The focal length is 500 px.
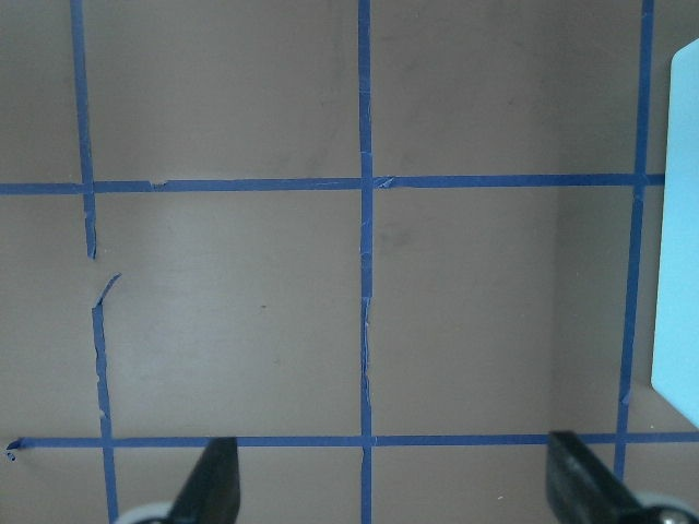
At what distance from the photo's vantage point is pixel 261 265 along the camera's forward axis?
1.487 feet

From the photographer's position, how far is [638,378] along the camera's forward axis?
1.524 ft

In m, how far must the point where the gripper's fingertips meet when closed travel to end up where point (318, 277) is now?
0.30

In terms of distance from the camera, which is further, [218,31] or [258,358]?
[258,358]

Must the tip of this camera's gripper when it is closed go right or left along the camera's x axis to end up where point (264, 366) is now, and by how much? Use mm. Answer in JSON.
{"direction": "left", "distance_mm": 95}

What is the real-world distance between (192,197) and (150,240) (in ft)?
0.18

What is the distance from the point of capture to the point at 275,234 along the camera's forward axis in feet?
1.47

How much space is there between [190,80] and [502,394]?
39.5cm

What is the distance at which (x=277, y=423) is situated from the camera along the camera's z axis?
0.47m

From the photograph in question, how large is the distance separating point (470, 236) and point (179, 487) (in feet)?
1.20

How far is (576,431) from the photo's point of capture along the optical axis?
1.551ft

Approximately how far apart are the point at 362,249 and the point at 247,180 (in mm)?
117

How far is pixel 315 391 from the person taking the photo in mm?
470

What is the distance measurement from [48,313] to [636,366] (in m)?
0.54

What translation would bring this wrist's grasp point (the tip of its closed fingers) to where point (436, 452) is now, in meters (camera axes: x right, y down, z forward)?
(0.065, 0.123, 0.318)

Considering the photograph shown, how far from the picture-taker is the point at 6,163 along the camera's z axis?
1.449 feet

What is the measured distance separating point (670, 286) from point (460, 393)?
0.20 metres

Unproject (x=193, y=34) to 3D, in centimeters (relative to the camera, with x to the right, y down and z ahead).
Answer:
(-13.7, -18.9, 42.5)

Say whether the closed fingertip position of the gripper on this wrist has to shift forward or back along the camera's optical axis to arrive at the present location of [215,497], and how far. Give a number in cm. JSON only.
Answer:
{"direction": "back", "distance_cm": 3.9}

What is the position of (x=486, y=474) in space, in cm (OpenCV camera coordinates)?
(12.4, 20.6, 48.0)

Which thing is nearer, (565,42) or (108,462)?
(565,42)

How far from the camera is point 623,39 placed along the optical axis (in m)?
0.42

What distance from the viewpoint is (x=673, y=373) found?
1.404ft

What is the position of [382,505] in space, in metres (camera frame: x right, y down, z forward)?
(0.026, 0.239, 0.486)
